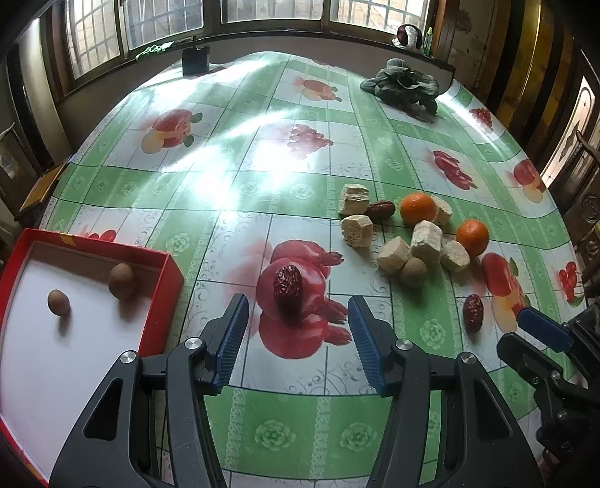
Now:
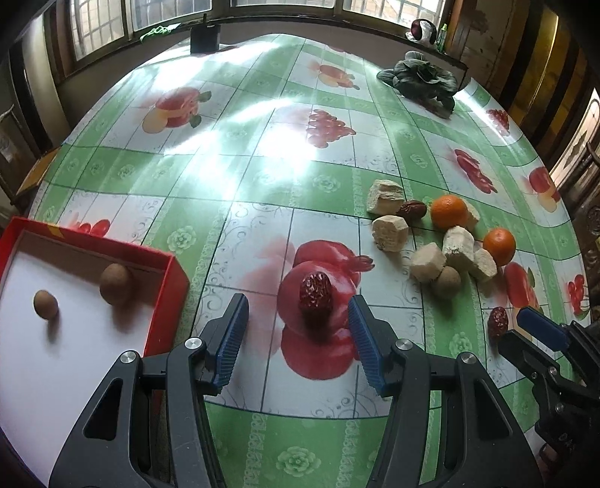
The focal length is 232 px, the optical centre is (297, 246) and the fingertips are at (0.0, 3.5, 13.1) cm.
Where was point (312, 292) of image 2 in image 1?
[283, 281]
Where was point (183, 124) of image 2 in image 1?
[178, 144]
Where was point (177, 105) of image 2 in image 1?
[172, 126]
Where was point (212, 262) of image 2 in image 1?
[202, 262]
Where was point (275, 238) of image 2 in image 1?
[255, 240]
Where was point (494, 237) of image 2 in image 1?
[465, 228]
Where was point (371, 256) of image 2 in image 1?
[341, 252]
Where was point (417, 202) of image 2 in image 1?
[385, 202]
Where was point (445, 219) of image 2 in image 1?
[413, 215]
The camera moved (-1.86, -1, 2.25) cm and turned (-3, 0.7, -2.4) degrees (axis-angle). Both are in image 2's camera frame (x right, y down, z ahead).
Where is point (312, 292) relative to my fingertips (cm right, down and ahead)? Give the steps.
Same point in image 1: (283, 281)
Lens distortion: small
Without the rotation = (283, 281) rotated by (3, -0.7, 2.4) degrees = (279, 268)
Disparity in x = 279 - 312 = -33 px
Pixels from centre = 279 - 297 = -18 px
Depth = (focal length * move right - pixels from centre * move ahead) / disparity = (232 * (-1.86) - (-18) * 2.25) / (-33) = (-431.52 - (-40.5)) / (-33) = -391.02 / (-33) = 11.8 cm
Right of the camera = (x - centre x) * depth / focal length = (312 - 297) * 11.8 / 232 = 0.8 cm
Down from the camera = (y - centre y) * depth / focal length = (292 - 246) * 11.8 / 232 = 2.3 cm
From the fingertips = (right, down, depth) - fingertips = (0.8, 2.3, 11.8) - (0.0, 3.5, 13.1) = (0.8, -1.2, -1.3) cm
Is that point where the fingertips would close? maybe
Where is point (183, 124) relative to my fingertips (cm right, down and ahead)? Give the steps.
Same point in image 1: (178, 144)
Lens distortion: too large to triangulate
Depth by eye ~ 21.0 cm
Right of the camera ~ -12.6 cm
Down from the camera ~ -13.6 cm
From the fingertips = (right, down, depth) - fingertips = (-12.6, -13.6, 21.0) - (0.0, 3.5, 13.1) = (-12.6, -17.1, 7.9) cm
Is that point where the fingertips would close? no
